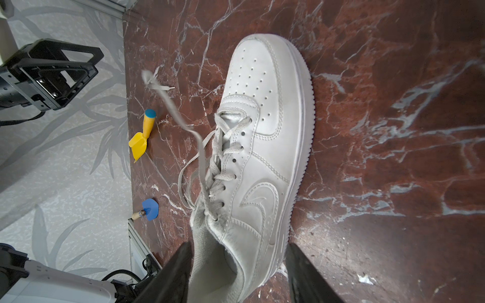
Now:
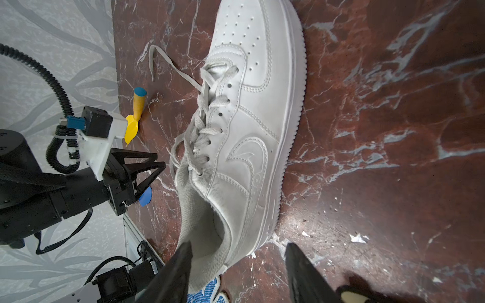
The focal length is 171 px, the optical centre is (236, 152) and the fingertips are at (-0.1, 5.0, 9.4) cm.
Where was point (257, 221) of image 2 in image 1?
[267, 259]
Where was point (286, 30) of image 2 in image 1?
[297, 83]
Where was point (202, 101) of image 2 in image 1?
[217, 147]
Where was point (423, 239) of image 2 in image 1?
[429, 288]
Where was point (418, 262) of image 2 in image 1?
out of view
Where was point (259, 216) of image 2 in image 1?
[269, 253]
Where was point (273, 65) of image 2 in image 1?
[284, 116]
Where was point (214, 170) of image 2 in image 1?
[228, 215]
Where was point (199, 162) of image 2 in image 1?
[215, 208]
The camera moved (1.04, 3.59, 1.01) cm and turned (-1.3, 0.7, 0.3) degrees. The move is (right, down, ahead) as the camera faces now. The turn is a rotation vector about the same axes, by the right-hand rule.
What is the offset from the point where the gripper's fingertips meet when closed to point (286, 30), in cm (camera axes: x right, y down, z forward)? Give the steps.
Match in image 1: (297, 83)
Lens distortion: small
Corrected for the turn = (297, 83) rotated by (1.3, -0.7, -0.3) degrees = (295, 78)
Disparity in y = 78 - 30 = 48 px
Pixels from centre = 78 - 152 = -74 px
Depth = (focal length · move down - pixels from centre · move ahead) / disparity = (171 · 3.59 - (-74) · 1.01) / 48 = (613.89 - (-74.74)) / 48 = 688.63 / 48 = 14.3 cm
Right of the camera ≈ 4.3 cm
Down from the camera ≈ -9.5 cm
From the fingertips = (right, down, depth) - fingertips = (4.3, -9.5, 14.3) - (-0.1, 5.0, 9.4) = (4.4, -14.5, 4.9) cm
Would the fingertips close on that exact spot? no
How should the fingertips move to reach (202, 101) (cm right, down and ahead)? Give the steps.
Match in image 1: (217, 147)
Lens distortion: small
Corrected for the turn = (217, 147) rotated by (1.3, -0.7, -0.3) degrees = (215, 143)
Disparity in y = 143 - 101 = 42 px
Pixels from centre = 143 - 152 = -9 px
Depth = (focal length · move down - pixels from centre · move ahead) / disparity = (171 · 3.59 - (-9) · 1.01) / 42 = (613.89 - (-9.09)) / 42 = 622.98 / 42 = 14.8 cm
Right of the camera ≈ -3.0 cm
Down from the camera ≈ -4.2 cm
From the fingertips = (right, down, depth) - fingertips = (-3.0, -4.2, 14.8) - (-0.1, 5.0, 9.4) = (-2.9, -9.2, 5.4) cm
Would the fingertips close on that exact spot? no
